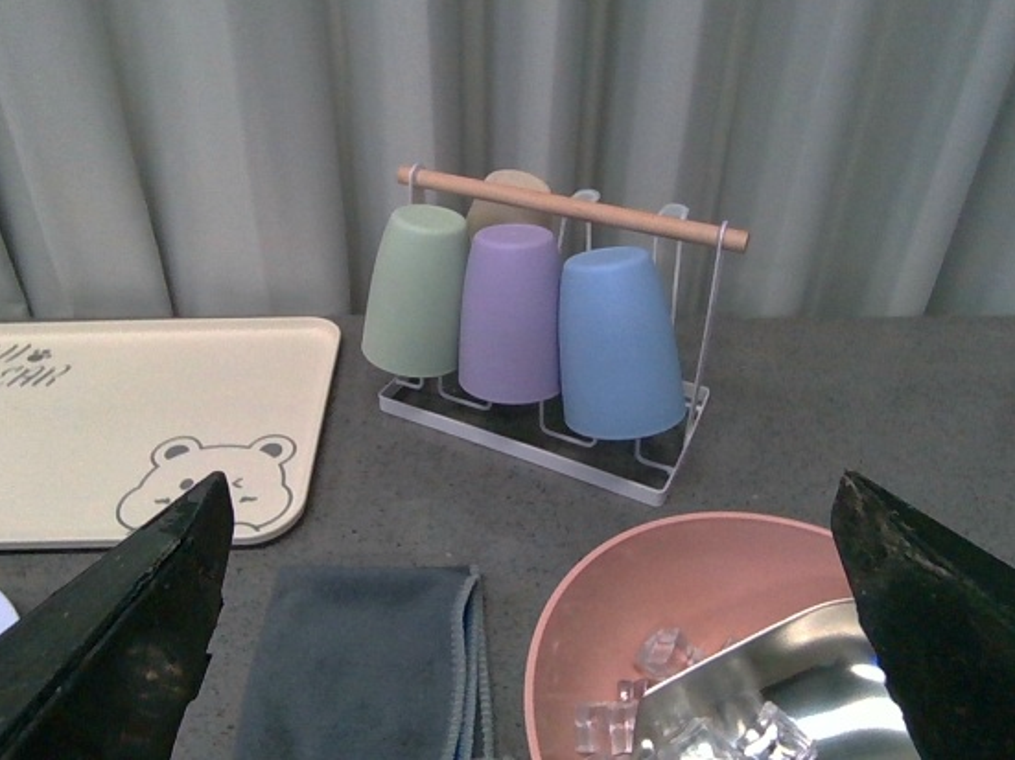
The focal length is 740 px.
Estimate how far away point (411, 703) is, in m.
0.357
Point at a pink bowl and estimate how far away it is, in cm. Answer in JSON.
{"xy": [717, 575], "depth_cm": 34.7}
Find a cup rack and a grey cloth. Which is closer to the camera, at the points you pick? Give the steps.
Cup rack: at (638, 470), depth ≈ 50.4 cm
Grey cloth: at (369, 667), depth ≈ 37.5 cm
Compare the depths: 37.5 < 50.4
Closer to the camera: grey cloth
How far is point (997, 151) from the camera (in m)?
0.646
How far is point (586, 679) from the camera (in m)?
0.324
